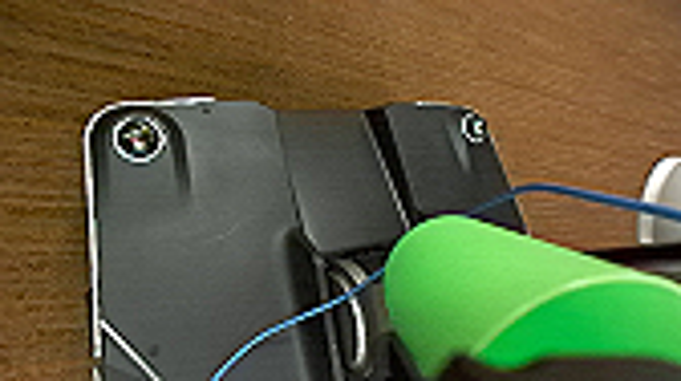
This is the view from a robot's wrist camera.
Query: Estimate the camera's range to the point at (x=245, y=306). [cm] Just the number.
Result: 40.6
Query: In terms of depth, which comes first from the camera: the point at (x=638, y=281) or the point at (x=152, y=285)?
Result: point at (x=638, y=281)
Query: Does the point at (x=537, y=350) appear deeper in the image than the point at (x=99, y=314)? Reply YES or NO.
Result: NO
Query: Judging by depth only, is the point at (x=577, y=334) nearer to the viewer than the point at (x=447, y=314)? Reply YES or NO.
Result: NO
Query: What's the distance between the point at (x=152, y=285) and the point at (x=537, y=350) in cm? Just the number.
Result: 35.4
